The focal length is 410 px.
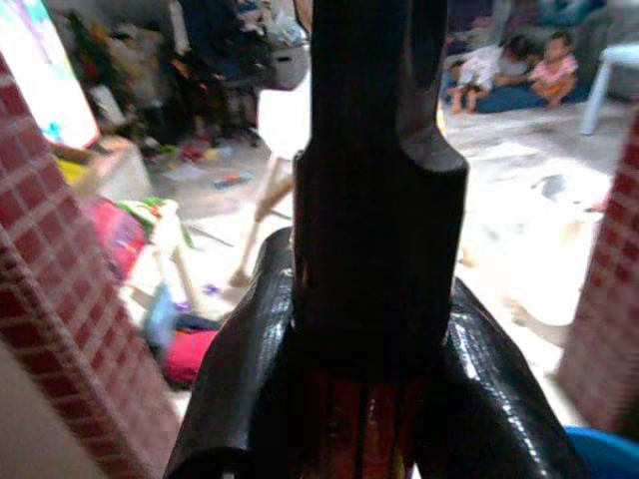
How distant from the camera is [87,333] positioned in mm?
568

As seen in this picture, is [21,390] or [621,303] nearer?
[21,390]

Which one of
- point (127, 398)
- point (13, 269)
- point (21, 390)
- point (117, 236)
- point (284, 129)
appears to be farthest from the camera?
point (284, 129)

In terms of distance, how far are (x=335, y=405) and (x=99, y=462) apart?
0.766 meters

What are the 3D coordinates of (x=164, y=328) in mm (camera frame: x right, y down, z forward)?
(-438, 245, 1109)

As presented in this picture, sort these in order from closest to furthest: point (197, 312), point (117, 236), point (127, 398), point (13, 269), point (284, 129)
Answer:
1. point (13, 269)
2. point (127, 398)
3. point (117, 236)
4. point (284, 129)
5. point (197, 312)

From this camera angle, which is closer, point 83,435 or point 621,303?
point 83,435

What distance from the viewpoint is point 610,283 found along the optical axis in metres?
0.741

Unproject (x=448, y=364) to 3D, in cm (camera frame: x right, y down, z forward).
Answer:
(1.8, 1.8, 5.9)

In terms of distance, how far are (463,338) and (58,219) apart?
619mm

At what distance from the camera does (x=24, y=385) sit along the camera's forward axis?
0.541 m

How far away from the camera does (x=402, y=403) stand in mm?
61

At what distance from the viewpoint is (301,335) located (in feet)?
0.198

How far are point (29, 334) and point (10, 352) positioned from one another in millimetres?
42

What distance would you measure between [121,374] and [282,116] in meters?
0.675

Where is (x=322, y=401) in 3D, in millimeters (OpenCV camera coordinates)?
(0, 25, 63)

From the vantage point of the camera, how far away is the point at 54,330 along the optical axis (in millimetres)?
498

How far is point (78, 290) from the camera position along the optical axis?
56.5cm

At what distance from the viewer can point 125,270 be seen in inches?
33.07

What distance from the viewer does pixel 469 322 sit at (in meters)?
0.063

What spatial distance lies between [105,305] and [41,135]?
26.2cm

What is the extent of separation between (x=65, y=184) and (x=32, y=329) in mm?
210

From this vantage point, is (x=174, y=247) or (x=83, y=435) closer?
(x=83, y=435)
